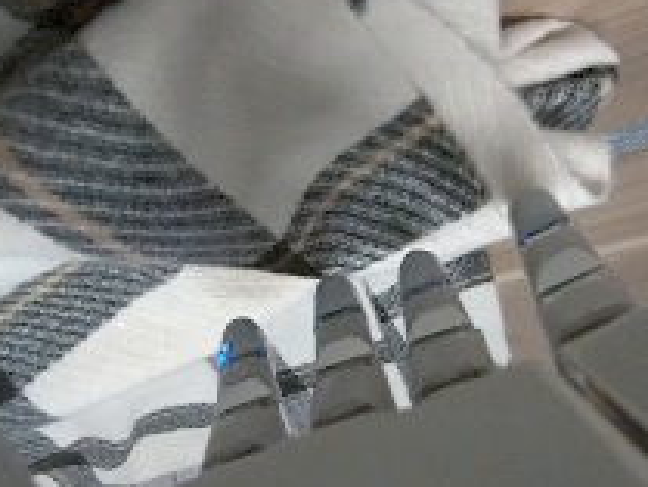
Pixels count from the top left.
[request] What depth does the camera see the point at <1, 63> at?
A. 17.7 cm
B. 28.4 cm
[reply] A.
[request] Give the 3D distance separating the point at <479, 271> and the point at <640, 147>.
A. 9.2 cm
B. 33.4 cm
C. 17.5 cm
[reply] A.
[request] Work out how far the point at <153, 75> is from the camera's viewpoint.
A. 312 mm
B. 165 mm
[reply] B.
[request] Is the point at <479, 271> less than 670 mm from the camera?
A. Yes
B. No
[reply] A.
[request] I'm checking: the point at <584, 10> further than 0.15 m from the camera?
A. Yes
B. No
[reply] A.
